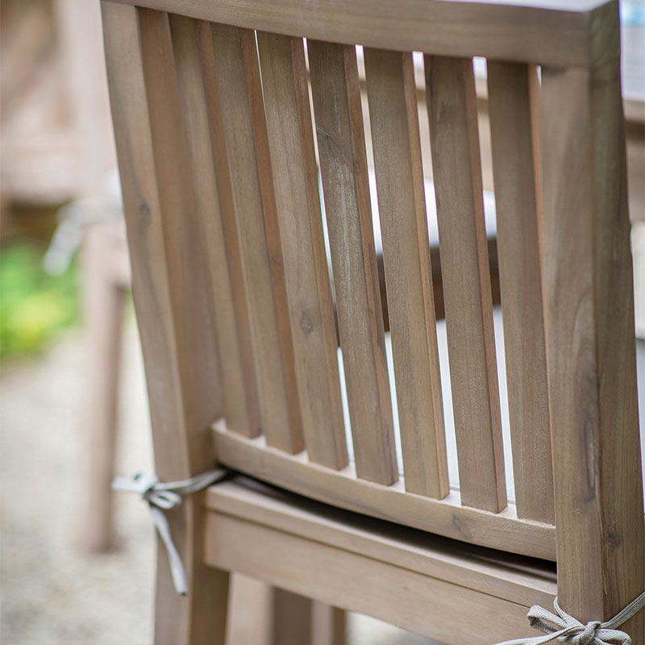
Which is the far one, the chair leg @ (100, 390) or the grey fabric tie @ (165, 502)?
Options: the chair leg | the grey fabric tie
the chair leg

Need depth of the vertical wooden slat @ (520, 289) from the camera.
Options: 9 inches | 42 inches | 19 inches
42 inches

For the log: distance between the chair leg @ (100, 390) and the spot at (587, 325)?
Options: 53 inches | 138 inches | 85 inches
53 inches

